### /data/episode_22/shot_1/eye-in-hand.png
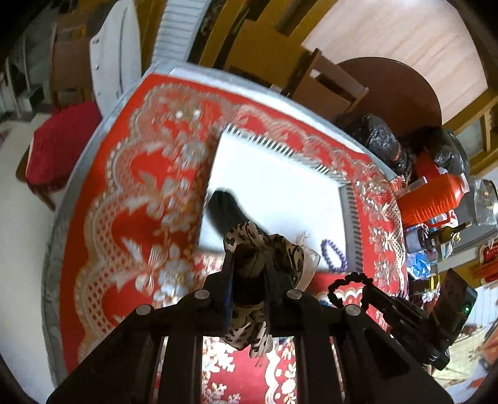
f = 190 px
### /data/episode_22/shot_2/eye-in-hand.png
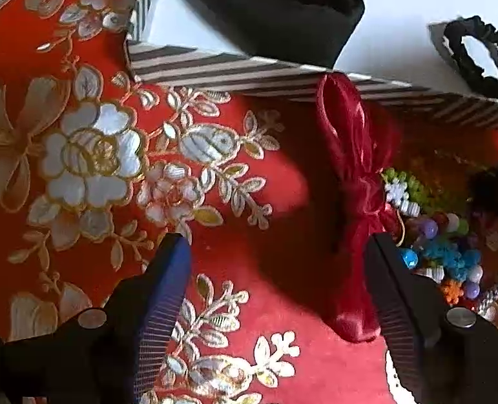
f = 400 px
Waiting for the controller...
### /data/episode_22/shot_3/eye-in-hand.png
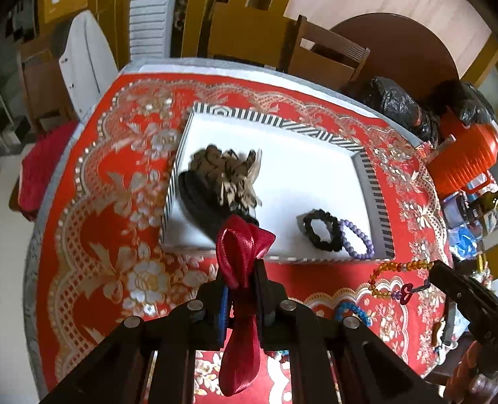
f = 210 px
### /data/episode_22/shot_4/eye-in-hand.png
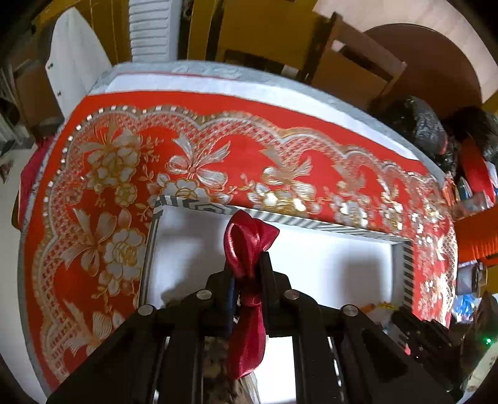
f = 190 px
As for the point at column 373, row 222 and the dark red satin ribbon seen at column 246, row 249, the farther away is the point at column 373, row 222.
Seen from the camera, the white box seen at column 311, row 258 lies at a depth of 19.1 centimeters.
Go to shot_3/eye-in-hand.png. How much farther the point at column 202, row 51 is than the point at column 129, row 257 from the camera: 57.7 centimeters.
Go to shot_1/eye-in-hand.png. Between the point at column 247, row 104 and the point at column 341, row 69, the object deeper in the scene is the point at column 341, row 69.
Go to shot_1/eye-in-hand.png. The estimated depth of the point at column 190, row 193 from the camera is 27.2 centimeters.
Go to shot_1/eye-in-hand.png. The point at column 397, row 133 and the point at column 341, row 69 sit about 70.4 centimeters from each other.
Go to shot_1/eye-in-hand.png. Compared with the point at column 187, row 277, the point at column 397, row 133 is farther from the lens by 74.9 centimeters.
